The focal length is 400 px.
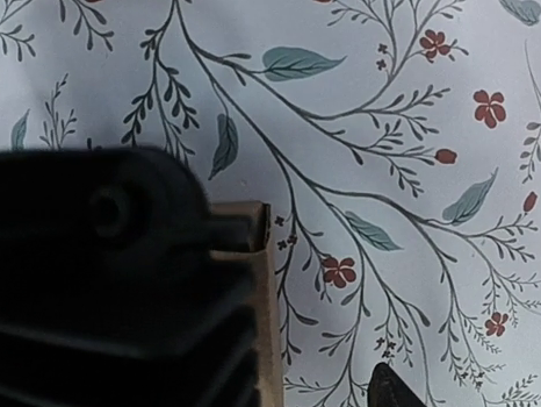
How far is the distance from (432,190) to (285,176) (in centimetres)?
6.2

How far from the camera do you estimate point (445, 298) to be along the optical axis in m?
0.168

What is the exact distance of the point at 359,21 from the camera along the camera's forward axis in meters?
0.144

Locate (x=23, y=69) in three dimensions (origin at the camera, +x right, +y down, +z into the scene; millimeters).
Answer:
(-119, -63, 158)

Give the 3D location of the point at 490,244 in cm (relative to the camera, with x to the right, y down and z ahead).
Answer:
(10.0, 2.0, 16.1)

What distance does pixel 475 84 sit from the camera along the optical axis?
14.6 centimetres

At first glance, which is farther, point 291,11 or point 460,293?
point 460,293

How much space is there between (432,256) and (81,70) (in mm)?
176

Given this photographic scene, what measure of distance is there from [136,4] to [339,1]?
3.38 inches

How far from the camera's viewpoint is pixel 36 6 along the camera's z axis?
0.150m

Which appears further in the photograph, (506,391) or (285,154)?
(506,391)

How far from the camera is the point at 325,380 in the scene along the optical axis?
182 millimetres

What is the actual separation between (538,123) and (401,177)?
0.232 ft

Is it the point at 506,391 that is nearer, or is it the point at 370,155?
the point at 370,155

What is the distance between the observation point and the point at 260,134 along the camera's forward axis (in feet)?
0.516

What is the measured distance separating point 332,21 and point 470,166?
0.275ft

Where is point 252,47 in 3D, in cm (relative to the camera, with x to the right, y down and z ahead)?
(-0.7, -6.2, 14.9)

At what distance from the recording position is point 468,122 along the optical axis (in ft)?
0.491

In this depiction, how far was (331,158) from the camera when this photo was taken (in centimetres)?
15.7

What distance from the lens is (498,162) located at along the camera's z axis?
0.152 metres

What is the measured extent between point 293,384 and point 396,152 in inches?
4.75
